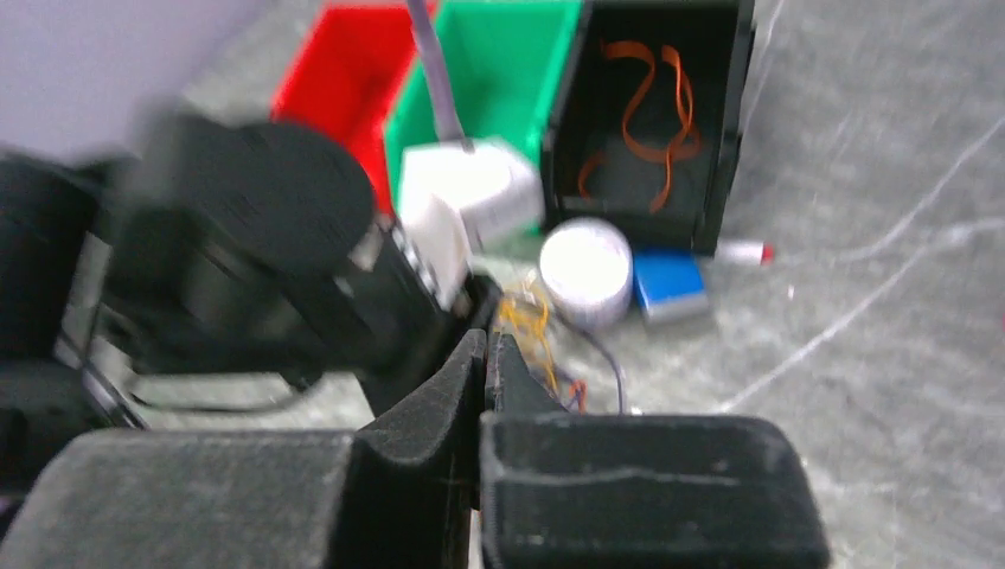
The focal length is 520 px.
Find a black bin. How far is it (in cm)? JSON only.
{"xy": [703, 26], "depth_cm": 37.2}
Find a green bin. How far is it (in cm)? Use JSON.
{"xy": [504, 38], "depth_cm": 43.1}
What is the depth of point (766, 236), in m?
0.359
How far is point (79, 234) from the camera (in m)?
0.185
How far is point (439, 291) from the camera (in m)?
0.238
